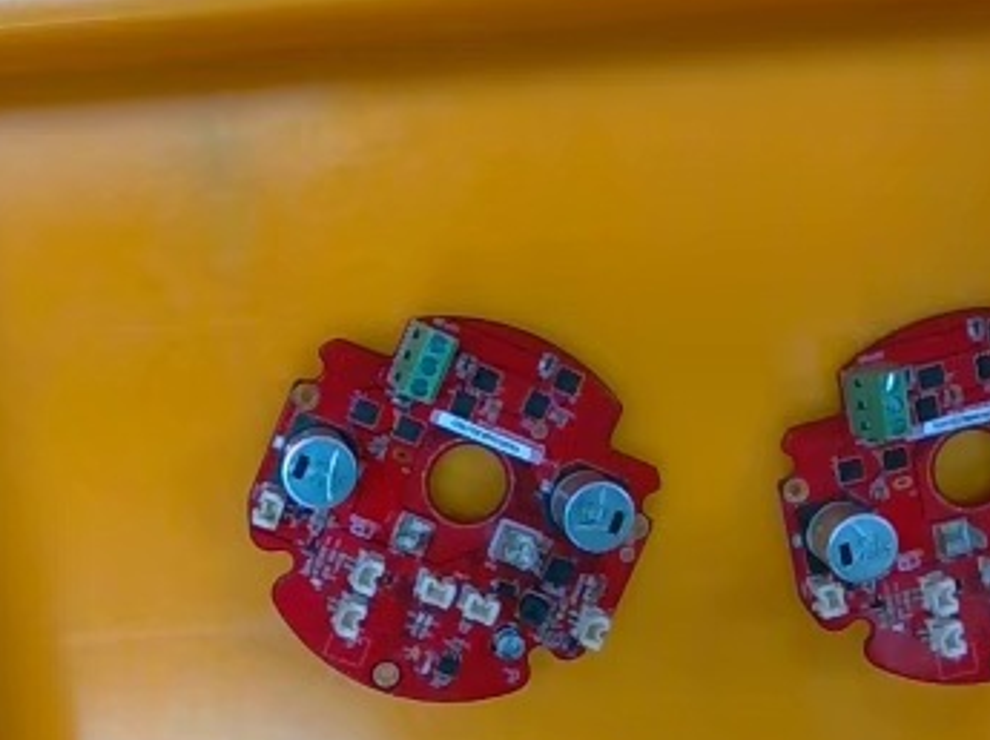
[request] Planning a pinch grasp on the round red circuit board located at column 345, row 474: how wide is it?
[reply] roughly 9.1 centimetres
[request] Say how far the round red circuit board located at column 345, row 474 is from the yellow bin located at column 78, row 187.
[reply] That's roughly 8.6 centimetres.
